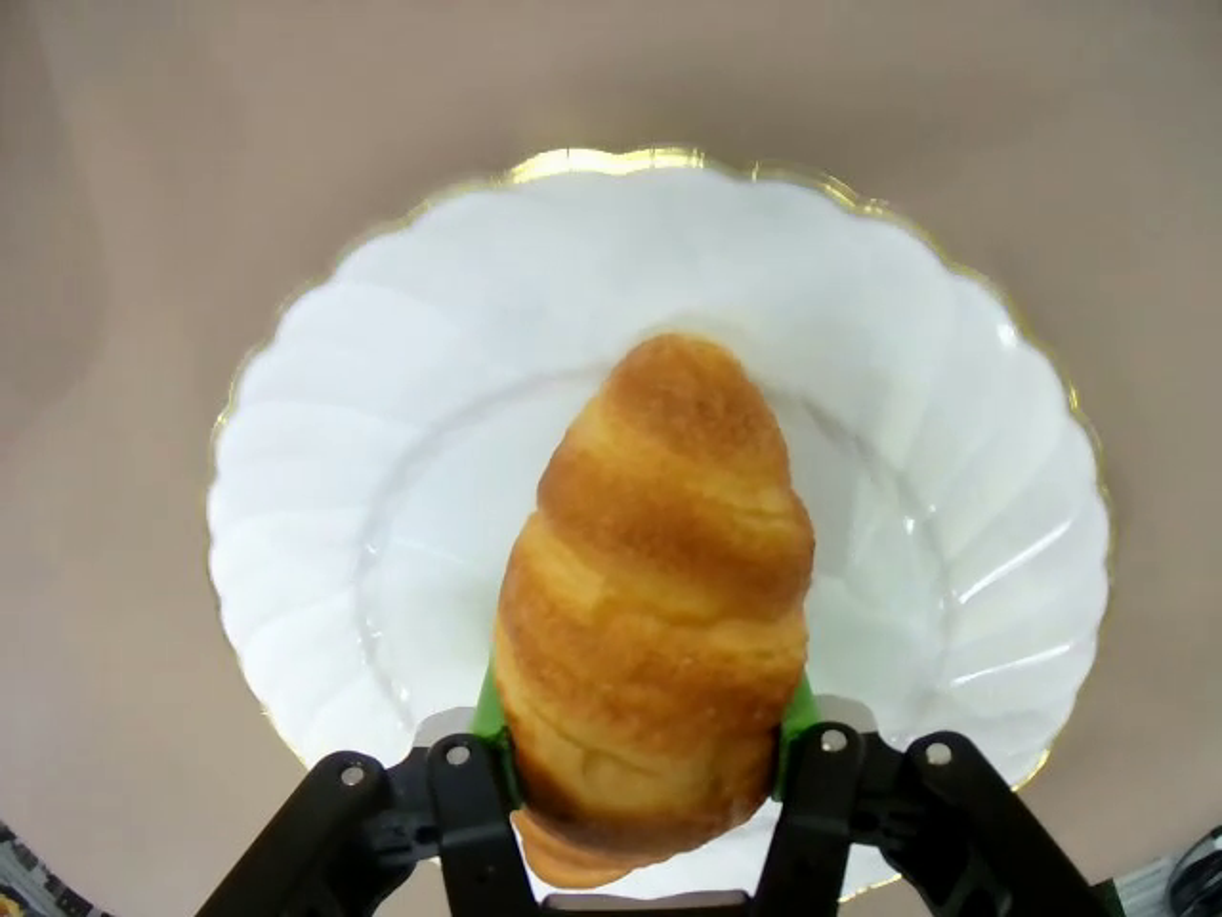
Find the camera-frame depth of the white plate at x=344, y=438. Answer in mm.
Roughly 138 mm.
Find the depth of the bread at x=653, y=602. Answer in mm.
Roughly 112 mm.
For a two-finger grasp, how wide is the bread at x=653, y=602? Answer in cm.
5.7 cm or so.
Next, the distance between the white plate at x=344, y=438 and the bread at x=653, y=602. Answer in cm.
About 7.4 cm apart.
